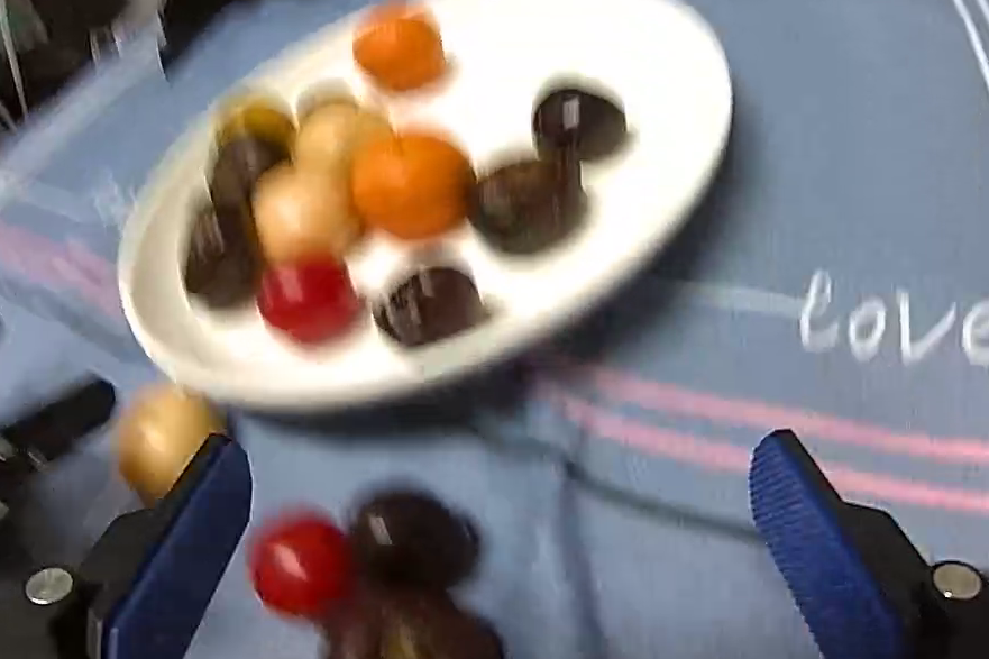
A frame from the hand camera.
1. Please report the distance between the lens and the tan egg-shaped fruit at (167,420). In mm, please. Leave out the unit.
201
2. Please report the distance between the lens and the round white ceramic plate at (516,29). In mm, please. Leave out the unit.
331
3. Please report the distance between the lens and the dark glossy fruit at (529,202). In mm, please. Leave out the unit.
220
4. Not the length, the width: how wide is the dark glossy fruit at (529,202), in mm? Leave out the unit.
39
